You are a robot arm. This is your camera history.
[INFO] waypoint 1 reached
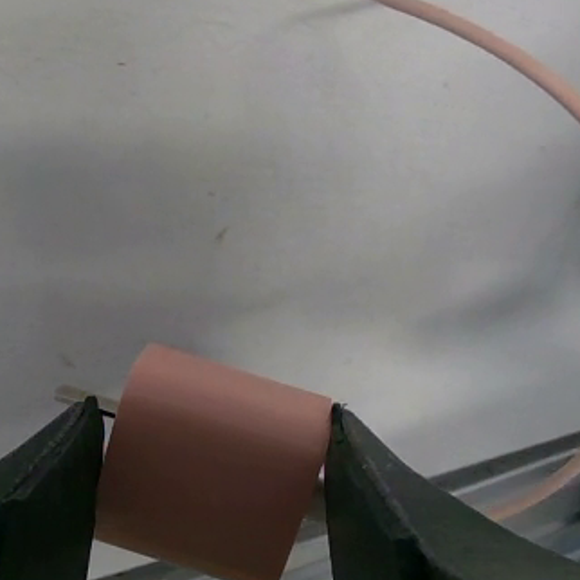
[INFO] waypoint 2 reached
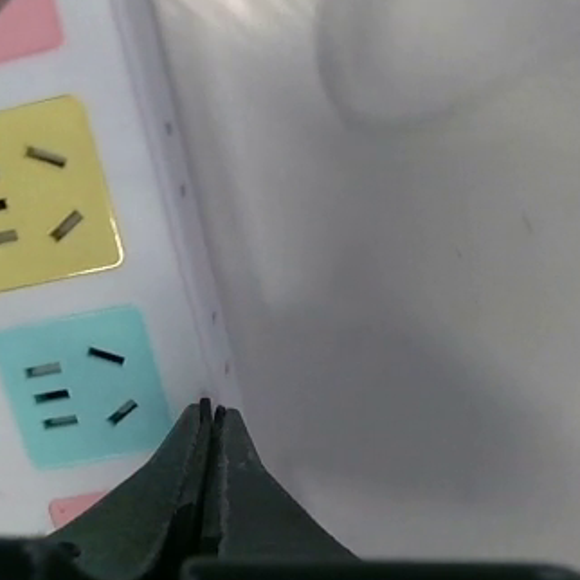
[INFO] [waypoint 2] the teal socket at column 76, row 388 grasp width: 3 cm
